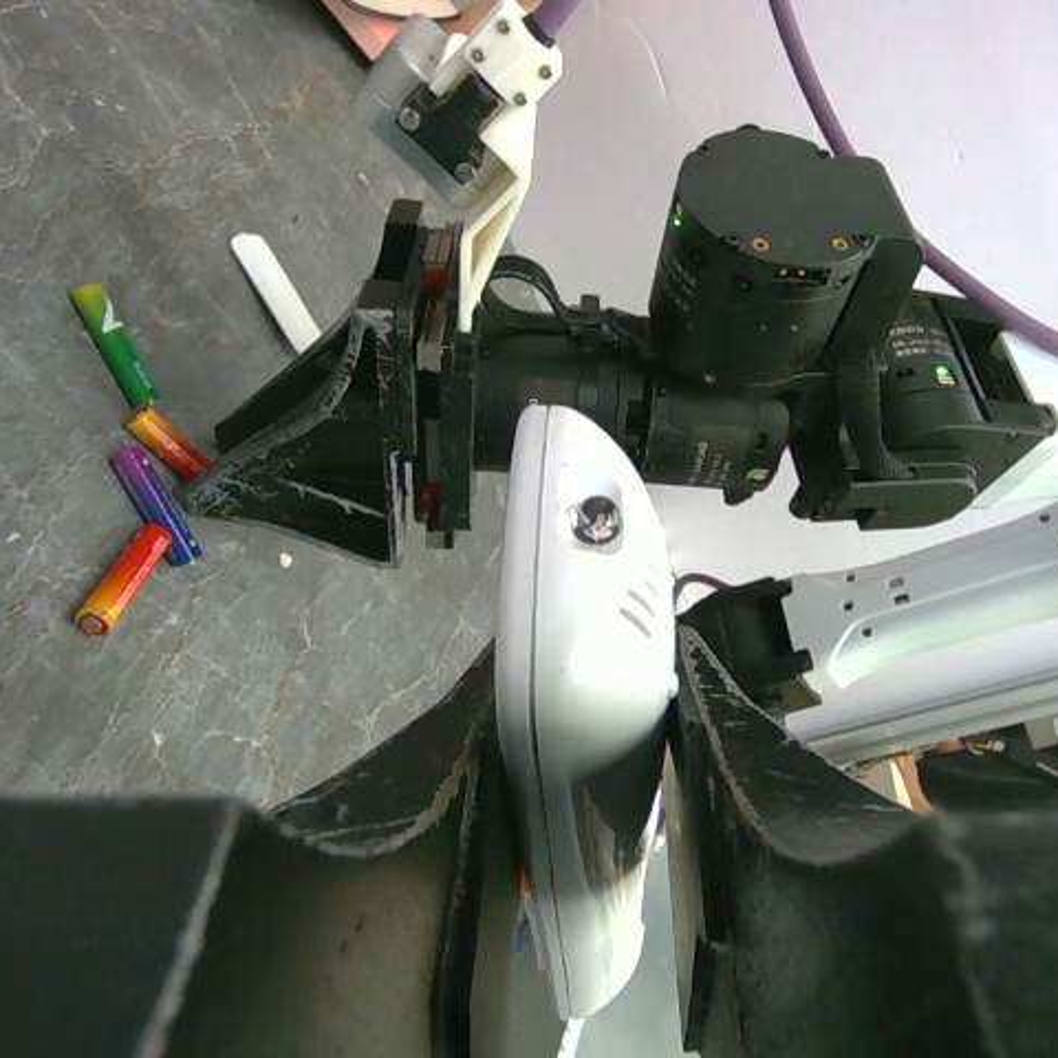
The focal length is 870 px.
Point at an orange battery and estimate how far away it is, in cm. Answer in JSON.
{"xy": [117, 589], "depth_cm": 26.4}
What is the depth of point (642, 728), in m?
0.094
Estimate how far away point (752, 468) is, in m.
0.295
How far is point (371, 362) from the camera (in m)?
0.256
